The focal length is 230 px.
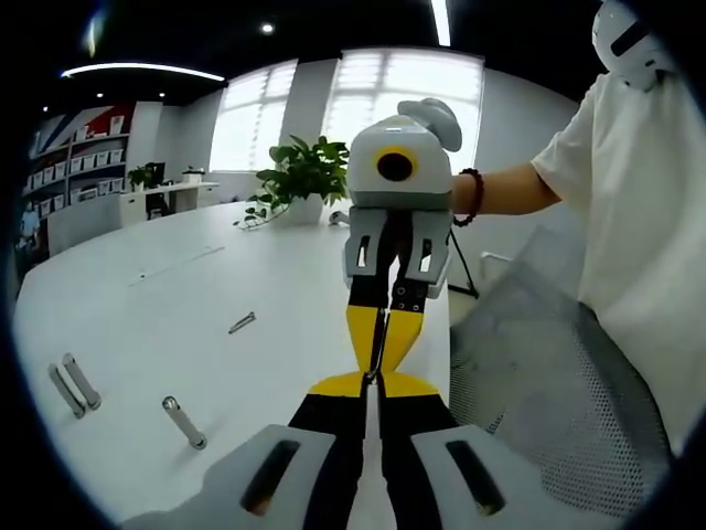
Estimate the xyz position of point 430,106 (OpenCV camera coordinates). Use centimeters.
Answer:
(4.6, -12.0, 13.7)

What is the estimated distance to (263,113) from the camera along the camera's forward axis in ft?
8.703

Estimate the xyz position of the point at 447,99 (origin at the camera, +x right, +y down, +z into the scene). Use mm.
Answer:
(849, -1837, 1939)

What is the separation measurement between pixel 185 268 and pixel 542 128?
2918 millimetres

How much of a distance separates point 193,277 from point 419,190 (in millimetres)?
449

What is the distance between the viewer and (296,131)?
2520mm

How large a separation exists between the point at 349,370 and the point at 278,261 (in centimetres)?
35.2

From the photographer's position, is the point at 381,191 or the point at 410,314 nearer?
the point at 410,314

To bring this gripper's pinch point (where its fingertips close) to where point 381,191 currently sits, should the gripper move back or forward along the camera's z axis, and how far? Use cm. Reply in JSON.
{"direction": "forward", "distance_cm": 4.4}

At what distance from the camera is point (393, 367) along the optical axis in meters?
0.127

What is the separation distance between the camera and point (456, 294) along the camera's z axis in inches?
90.90

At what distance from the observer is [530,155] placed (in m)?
1.756

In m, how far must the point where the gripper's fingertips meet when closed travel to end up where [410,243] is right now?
0.098

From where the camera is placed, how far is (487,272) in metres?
1.910

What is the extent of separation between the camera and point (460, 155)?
2108 millimetres

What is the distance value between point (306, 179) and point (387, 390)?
0.844 metres

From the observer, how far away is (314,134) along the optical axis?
2.465m

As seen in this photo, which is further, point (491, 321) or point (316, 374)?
point (491, 321)

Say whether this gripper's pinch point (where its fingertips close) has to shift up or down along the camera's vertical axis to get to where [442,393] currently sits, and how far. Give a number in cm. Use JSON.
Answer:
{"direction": "down", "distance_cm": 9.0}

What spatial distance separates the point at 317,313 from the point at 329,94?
293.9cm

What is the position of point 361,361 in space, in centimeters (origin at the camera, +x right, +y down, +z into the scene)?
(-0.5, 5.5, 13.2)

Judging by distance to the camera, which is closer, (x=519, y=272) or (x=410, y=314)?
(x=410, y=314)

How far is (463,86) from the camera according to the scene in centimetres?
181.3

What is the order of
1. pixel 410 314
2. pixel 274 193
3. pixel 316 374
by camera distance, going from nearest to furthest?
pixel 410 314, pixel 316 374, pixel 274 193

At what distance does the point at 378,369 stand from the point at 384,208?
11.8cm

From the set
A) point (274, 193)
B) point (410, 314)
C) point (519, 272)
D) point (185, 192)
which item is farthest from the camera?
point (185, 192)

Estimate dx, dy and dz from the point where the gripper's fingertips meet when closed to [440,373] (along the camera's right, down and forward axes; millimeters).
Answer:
(91, 78, 160)
